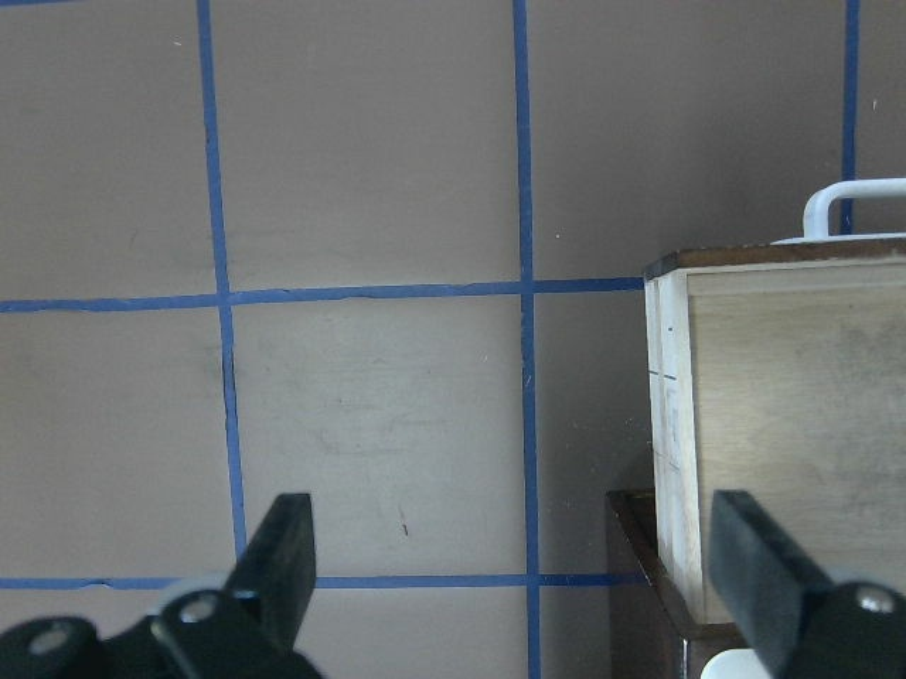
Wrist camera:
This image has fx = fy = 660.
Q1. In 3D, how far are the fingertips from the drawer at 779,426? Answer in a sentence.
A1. The distance separating the drawer at 779,426 from the fingertips is 28.4 cm.

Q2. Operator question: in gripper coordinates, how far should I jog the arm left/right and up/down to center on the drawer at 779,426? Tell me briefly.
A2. The gripper should go 16.7 cm right and 5.9 cm down.

